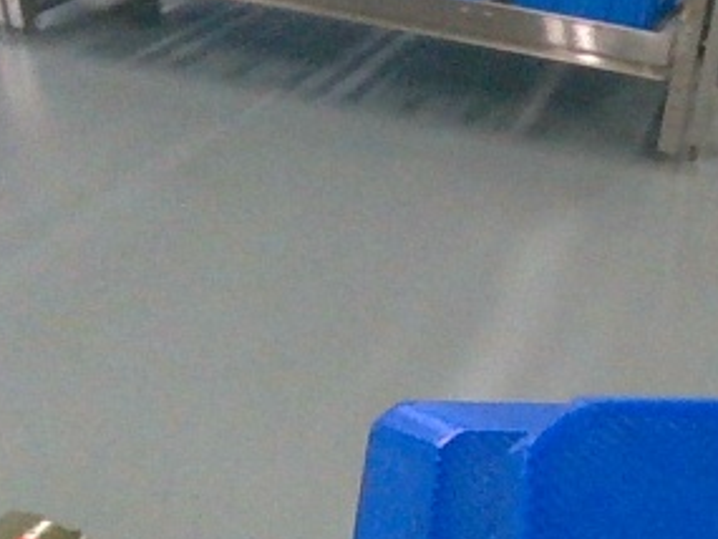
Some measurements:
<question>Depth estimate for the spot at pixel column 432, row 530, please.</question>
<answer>Relative to the camera, the spot at pixel column 432, row 530 sits at a depth of 7.1 centimetres.</answer>
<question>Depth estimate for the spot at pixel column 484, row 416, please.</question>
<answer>Relative to the camera, the spot at pixel column 484, row 416 sits at a depth of 7.9 centimetres.</answer>
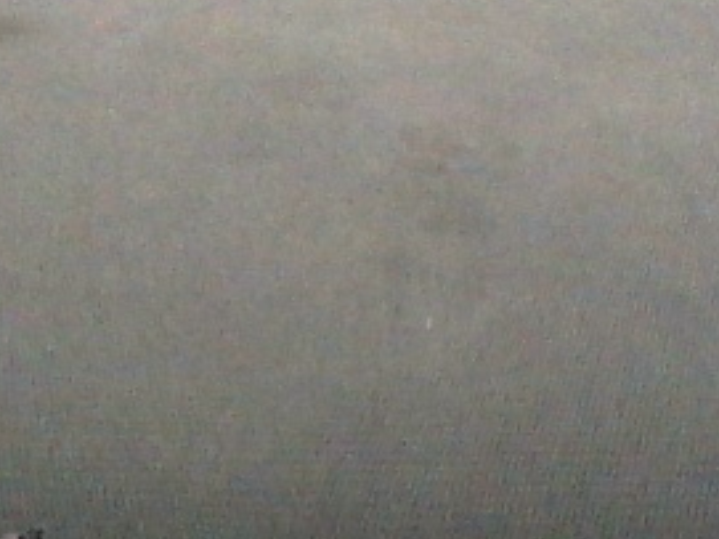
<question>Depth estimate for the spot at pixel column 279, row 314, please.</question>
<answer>Relative to the camera, the spot at pixel column 279, row 314 sits at a depth of 26.6 centimetres.</answer>
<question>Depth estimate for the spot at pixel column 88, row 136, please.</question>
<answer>Relative to the camera, the spot at pixel column 88, row 136 sits at a depth of 36.4 centimetres.</answer>
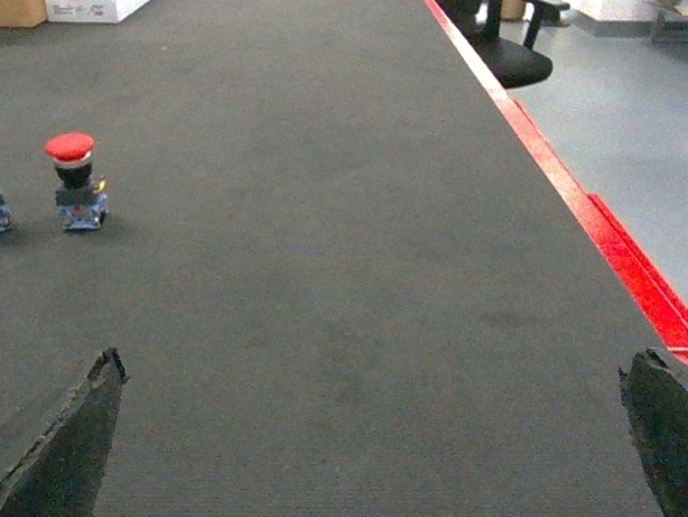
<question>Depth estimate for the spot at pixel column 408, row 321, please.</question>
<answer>Relative to the camera, the spot at pixel column 408, row 321 sits at a depth of 44.8 centimetres.</answer>
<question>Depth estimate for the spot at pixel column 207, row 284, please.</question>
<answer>Relative to the camera, the spot at pixel column 207, row 284 sits at a depth of 47.4 centimetres.</answer>
